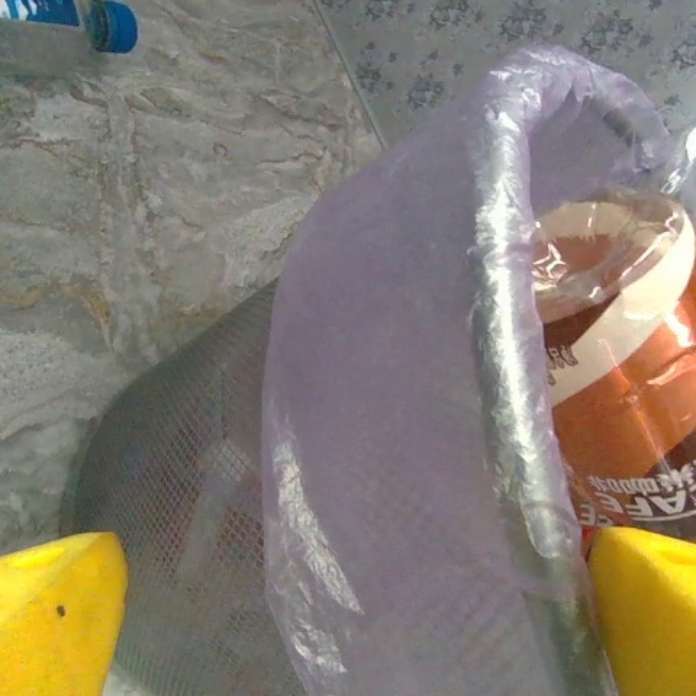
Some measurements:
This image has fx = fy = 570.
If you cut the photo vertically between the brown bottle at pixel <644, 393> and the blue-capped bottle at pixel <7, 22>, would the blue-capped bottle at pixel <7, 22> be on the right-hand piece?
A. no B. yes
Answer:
A. no
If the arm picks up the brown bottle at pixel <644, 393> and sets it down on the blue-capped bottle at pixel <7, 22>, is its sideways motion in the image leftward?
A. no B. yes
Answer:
B. yes
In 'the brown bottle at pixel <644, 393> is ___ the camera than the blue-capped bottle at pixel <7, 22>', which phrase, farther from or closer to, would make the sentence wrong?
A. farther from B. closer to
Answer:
A. farther from
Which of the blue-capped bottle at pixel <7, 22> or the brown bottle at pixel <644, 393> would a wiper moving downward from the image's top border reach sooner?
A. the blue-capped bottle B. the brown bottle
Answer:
A. the blue-capped bottle
